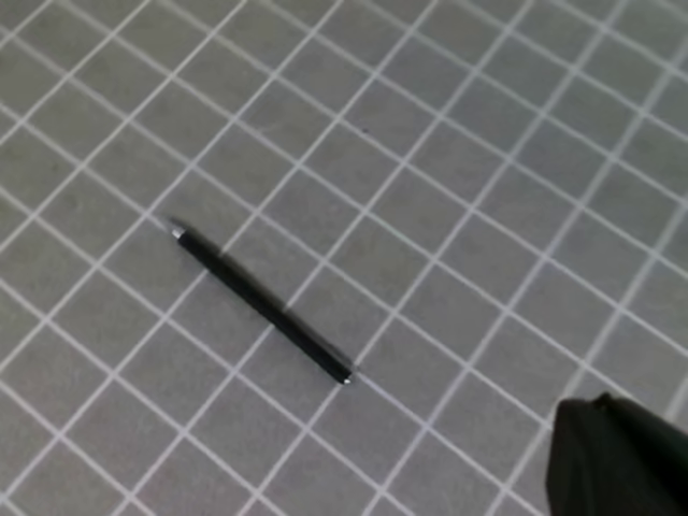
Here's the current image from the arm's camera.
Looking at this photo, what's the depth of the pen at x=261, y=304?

The camera is 36.4 cm from the pen at x=261, y=304.

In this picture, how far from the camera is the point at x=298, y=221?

It's roughly 38.7 cm from the lens.

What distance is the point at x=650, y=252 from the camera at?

Estimated at 40.4 cm.

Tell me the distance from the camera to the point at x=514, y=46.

44.9 cm from the camera.

